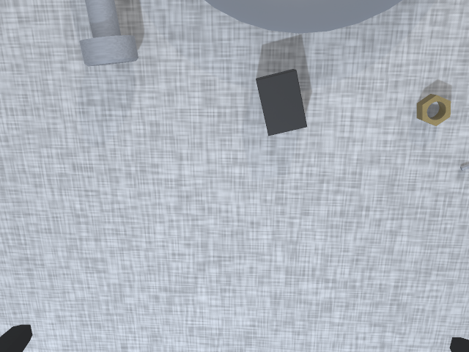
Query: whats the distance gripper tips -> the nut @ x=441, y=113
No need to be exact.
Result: roughly 19 cm
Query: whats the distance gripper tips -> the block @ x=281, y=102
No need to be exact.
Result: roughly 14 cm
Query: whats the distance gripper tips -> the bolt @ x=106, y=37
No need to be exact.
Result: roughly 17 cm
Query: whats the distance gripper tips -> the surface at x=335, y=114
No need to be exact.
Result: roughly 17 cm
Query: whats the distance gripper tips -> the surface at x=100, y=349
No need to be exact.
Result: roughly 25 cm
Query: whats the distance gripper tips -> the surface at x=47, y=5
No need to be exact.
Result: roughly 22 cm
